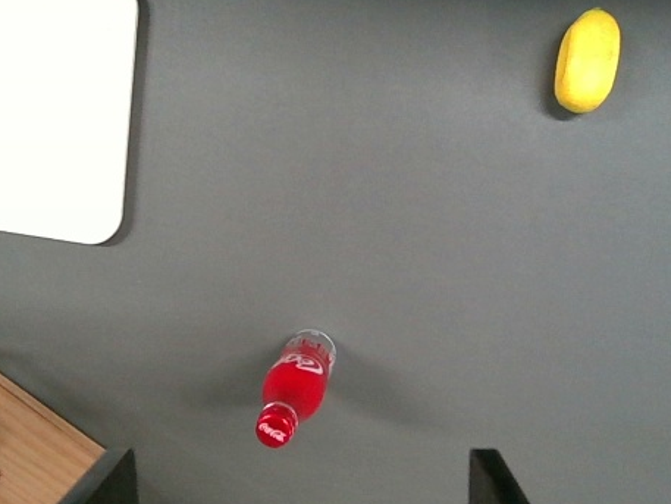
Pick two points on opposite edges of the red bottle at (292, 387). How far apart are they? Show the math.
Physical span ≈ 5.2 cm
Endpoints: (264, 380), (324, 397)
Span in the image = √((324 − 264)² + (397 − 380)²) = 62 px
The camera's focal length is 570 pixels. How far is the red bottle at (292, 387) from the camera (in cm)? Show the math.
Depth = focal length × physical span ÷ span in the image = 570 × 5.2 ÷ 62 = 47.8 cm
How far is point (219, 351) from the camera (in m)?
0.606
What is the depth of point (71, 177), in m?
0.589
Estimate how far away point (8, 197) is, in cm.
59.7
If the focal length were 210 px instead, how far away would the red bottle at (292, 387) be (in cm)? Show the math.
Depth = focal length × physical span ÷ span in the image = 210 × 5.2 ÷ 62 = 17.6 cm
